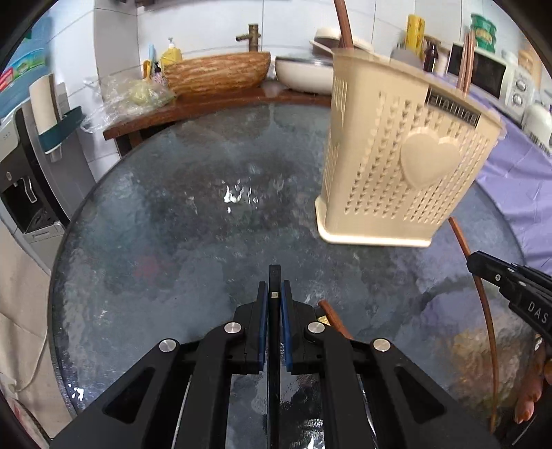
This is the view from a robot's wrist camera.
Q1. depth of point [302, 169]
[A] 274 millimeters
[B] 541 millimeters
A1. [A] 274 millimeters

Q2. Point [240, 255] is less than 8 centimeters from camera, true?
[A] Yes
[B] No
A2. [B] No

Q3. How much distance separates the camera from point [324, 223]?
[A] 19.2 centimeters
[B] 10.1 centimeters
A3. [A] 19.2 centimeters

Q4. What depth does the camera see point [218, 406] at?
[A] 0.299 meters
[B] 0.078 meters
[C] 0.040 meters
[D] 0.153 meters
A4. [C] 0.040 meters

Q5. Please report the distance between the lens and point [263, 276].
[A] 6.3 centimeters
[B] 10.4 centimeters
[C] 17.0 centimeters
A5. [C] 17.0 centimeters

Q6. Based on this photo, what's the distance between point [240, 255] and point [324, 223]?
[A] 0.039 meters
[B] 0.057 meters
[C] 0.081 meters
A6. [C] 0.081 meters

